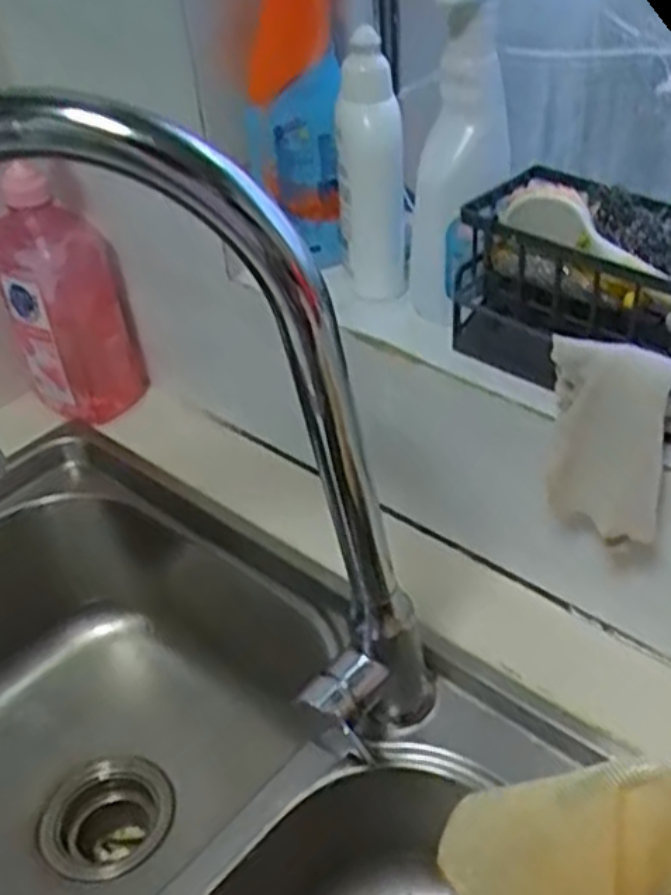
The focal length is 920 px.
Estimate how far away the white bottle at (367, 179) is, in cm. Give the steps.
Endpoints: (366, 23), (373, 300)
Physical span ≈ 20.1 cm
Span in the image = √((373 − 366)² + (300 − 23)²) = 277 px
Distance = focal length × physical span / span in the image = 920 × 20.1 / 277 = 66.8 cm
